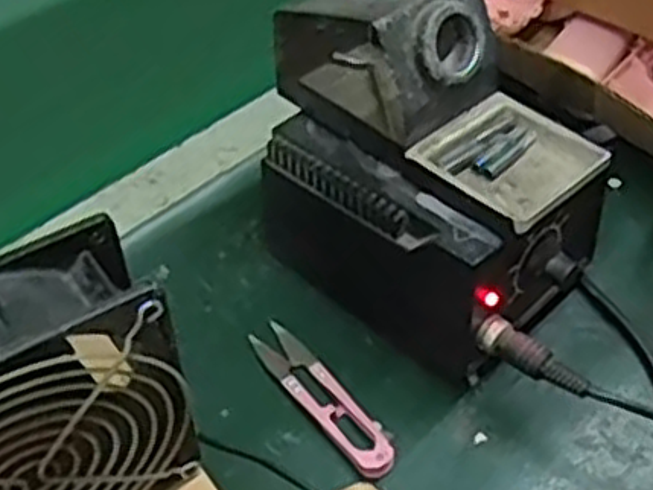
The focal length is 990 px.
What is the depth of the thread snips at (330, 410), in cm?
48.4
